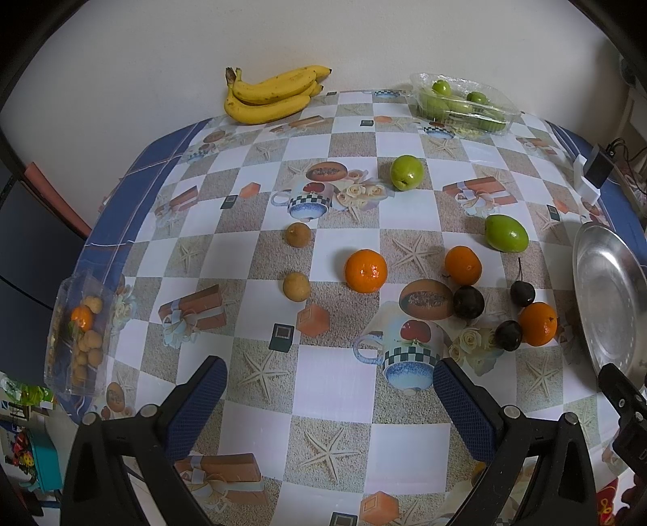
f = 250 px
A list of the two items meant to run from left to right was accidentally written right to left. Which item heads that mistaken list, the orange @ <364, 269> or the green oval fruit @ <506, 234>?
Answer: The green oval fruit.
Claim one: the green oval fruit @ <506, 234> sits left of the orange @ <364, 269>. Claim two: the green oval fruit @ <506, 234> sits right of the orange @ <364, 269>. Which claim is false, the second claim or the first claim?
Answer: The first claim.
